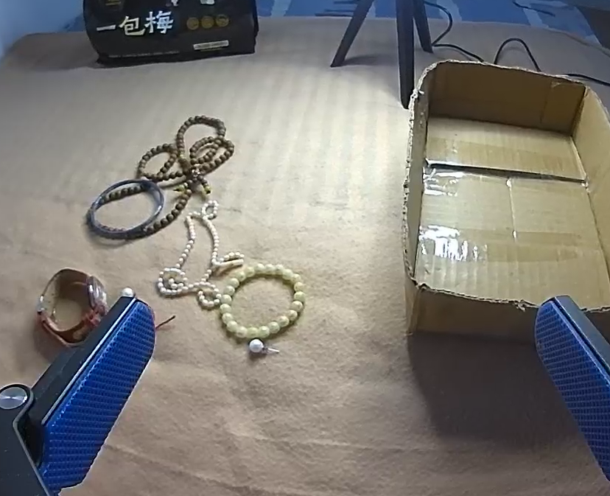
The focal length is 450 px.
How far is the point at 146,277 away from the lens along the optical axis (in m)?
0.34

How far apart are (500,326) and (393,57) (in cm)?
39.8

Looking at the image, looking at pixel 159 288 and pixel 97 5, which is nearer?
pixel 159 288

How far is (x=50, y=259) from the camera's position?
35.1 cm

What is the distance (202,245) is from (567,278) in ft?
0.92

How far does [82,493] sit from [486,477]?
0.24 metres

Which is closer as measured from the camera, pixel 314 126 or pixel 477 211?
pixel 477 211

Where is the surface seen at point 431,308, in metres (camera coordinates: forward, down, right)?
(0.248, 0.035, 0.070)

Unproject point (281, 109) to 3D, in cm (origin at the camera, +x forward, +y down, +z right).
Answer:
(46.3, -14.5, -2.6)

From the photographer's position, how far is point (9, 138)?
46.9 centimetres

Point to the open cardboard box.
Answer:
(532, 194)

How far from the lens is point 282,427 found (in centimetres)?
26.1

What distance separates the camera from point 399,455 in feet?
0.80

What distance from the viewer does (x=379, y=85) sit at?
19.06 inches

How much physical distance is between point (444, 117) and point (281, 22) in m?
0.32

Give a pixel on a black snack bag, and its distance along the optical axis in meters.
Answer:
(170, 2), 0.502 meters

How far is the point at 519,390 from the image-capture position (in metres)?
0.26

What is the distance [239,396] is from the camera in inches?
10.88

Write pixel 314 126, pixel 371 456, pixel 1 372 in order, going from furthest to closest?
pixel 314 126 > pixel 1 372 > pixel 371 456
